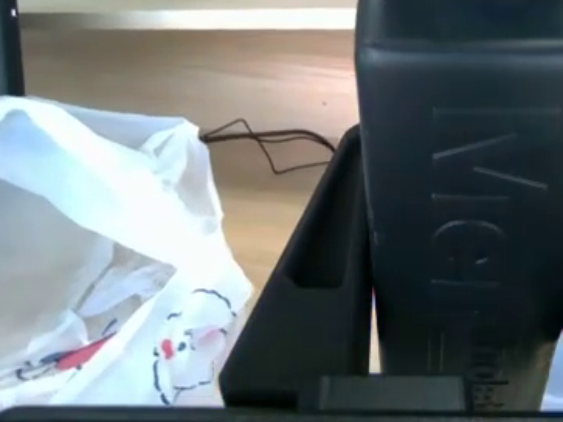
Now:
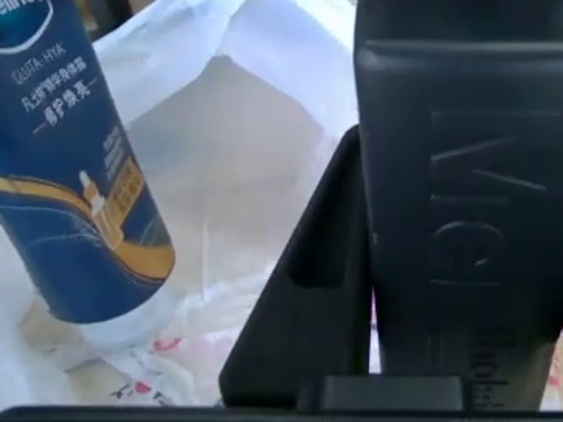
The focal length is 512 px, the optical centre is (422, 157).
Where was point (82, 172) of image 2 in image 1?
out of view
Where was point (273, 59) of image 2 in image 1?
[20, 174]
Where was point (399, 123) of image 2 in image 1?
on the gripper
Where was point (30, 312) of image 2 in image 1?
out of view
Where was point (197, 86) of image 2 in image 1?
out of view
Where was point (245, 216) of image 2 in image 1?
[19, 305]
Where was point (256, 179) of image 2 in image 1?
[34, 272]
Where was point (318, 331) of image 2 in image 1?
on the gripper
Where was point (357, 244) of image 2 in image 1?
on the gripper
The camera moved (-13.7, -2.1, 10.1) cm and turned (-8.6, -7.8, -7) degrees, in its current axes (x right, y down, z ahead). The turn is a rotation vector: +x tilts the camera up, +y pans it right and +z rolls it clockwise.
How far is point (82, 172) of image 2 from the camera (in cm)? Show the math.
Match in image 1: out of view, so can't triangulate
Estimated depth ~ 19.6 cm
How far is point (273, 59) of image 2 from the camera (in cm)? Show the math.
Match in image 1: (20, 174)
Lens distortion: small
Without the rotation = (20, 174) rotated by (8.6, 7.8, 7) degrees = (123, 57)
Shift in x = 123 - 273 = -150 px
Pixels from centre = 123 - 422 = -299 px
Depth = (focal length * move right - pixels from centre * move ahead) / shift = (512 * (-13.7) - (-299) * 10.1) / (-150) = (-7014.4 - (-3019.9)) / (-150) = -3994.5 / (-150) = 26.6 cm
